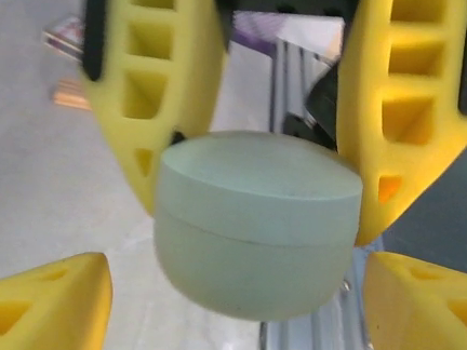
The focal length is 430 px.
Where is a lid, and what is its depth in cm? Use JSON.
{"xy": [251, 186], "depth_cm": 6.7}
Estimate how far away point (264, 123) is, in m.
0.54
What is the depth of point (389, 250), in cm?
46.0
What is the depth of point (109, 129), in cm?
9.3
